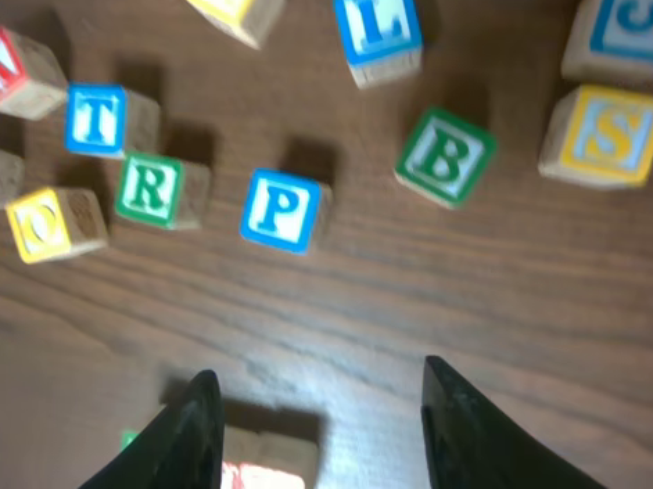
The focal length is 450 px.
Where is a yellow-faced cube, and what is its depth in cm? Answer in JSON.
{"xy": [43, 225], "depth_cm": 21.6}
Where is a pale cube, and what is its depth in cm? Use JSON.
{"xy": [268, 455], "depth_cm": 21.1}
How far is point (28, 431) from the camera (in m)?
0.262
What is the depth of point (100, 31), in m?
0.236
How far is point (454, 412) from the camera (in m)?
0.073
